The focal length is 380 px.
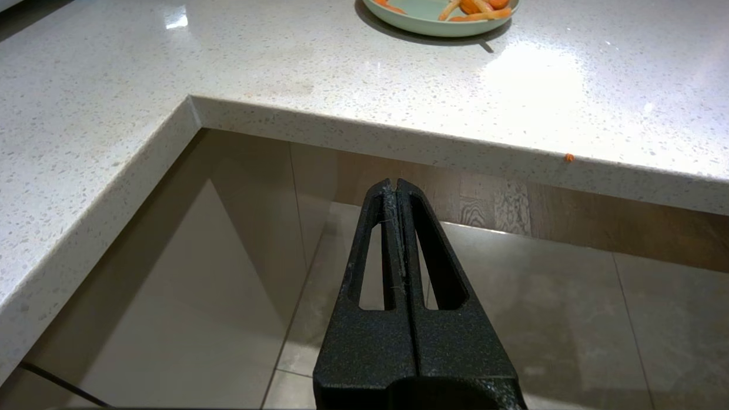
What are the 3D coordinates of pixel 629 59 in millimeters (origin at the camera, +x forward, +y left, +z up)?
(423, -291, 160)

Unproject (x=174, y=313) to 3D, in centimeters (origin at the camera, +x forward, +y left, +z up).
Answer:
(41.6, 21.0, -12.0)

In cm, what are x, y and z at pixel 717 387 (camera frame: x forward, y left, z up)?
(103.3, -95.8, -49.7)

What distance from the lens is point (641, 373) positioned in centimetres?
104.9

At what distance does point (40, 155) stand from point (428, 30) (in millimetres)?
368

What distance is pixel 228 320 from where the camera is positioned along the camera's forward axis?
1.893ft

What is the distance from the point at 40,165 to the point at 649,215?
5.811ft

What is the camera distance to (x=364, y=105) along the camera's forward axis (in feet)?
1.112

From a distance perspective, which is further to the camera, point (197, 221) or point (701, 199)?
point (197, 221)

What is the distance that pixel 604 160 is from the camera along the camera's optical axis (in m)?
0.307

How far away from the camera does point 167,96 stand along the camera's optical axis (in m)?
0.336

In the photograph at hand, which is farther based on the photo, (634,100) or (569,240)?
(569,240)

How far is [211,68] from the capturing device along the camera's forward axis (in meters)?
0.368

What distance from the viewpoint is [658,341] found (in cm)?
111.5

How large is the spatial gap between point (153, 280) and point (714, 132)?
1.754 ft

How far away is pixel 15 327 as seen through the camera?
0.704ft

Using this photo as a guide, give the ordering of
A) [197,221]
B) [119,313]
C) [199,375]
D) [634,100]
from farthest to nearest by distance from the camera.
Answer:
[199,375] > [197,221] > [634,100] > [119,313]

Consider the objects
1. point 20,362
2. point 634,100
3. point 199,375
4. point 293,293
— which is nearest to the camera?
point 20,362

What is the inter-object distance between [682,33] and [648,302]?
102.5 cm

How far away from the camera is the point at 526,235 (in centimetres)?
136.2

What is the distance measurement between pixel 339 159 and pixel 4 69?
123.5 cm

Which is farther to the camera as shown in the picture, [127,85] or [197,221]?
[197,221]

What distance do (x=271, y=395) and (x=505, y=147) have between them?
0.915m
